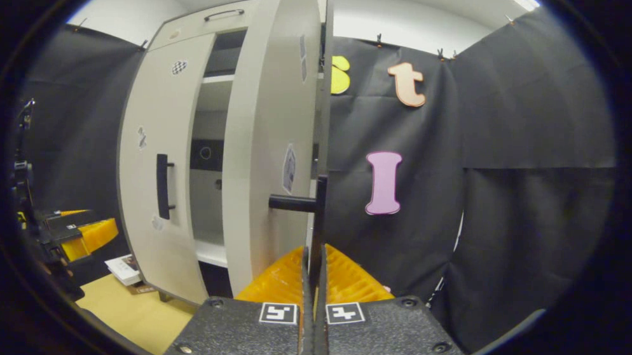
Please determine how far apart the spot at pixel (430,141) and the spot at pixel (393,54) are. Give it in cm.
about 31.4 centimeters
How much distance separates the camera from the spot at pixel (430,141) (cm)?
about 52.6 centimeters
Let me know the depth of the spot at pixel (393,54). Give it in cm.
about 50.0 centimeters
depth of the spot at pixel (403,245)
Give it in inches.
about 22.6 inches
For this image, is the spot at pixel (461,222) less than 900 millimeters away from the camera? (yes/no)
yes
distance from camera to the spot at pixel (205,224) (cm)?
about 43.5 centimeters
